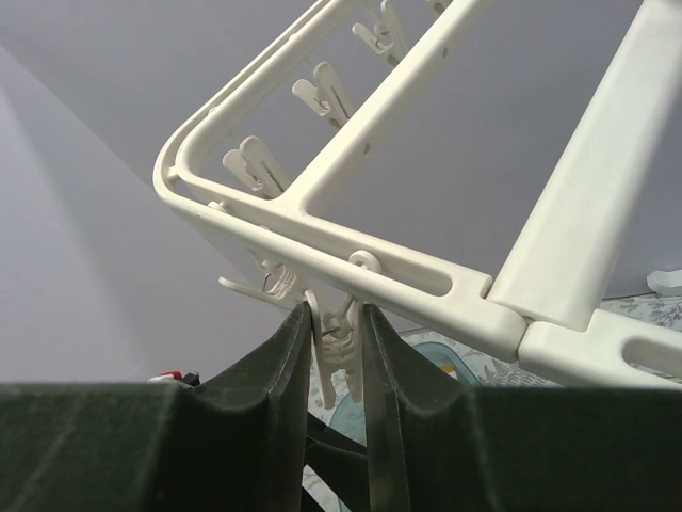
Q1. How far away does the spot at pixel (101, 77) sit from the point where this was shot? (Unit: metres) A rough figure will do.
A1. Approximately 0.71 metres

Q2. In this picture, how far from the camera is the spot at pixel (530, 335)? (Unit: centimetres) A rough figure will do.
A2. Approximately 11 centimetres

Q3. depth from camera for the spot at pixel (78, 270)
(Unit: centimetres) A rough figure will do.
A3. Approximately 73 centimetres

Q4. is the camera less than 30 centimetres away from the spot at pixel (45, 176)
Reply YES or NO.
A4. NO

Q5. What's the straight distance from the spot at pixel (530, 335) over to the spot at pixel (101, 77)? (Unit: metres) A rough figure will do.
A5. Approximately 0.83 metres

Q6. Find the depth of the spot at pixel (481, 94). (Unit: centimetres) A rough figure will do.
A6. Approximately 52 centimetres

